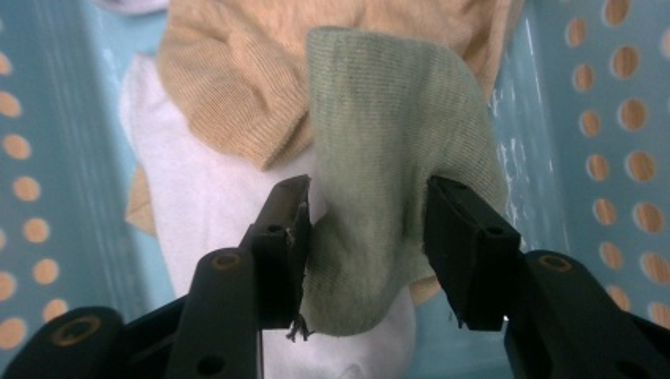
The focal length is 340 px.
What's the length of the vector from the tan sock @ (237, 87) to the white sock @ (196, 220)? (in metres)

0.05

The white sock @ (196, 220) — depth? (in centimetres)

12

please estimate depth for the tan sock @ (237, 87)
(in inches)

4

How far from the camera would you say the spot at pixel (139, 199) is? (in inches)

5

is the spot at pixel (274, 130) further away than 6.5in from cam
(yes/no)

No.

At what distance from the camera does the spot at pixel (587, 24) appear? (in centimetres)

11

